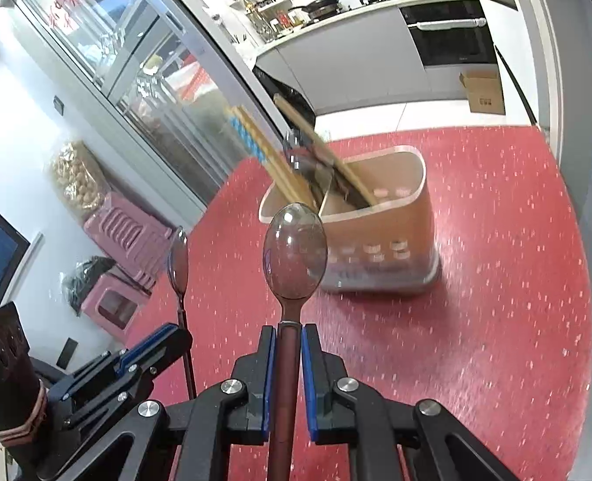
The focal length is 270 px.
Of the spot at (388, 421) and the spot at (99, 101), which one is farther from the camera?
Answer: I'd go with the spot at (99, 101).
0.7 metres: is the spot at (383, 61) farther than that from the camera?
Answer: yep
Distance of the spot at (120, 268) relative to the spot at (448, 335)?
Answer: It comes to 1.666 metres.
How far off is the spot at (120, 268) from whoever took this picture?
Answer: That's 1.373 metres.
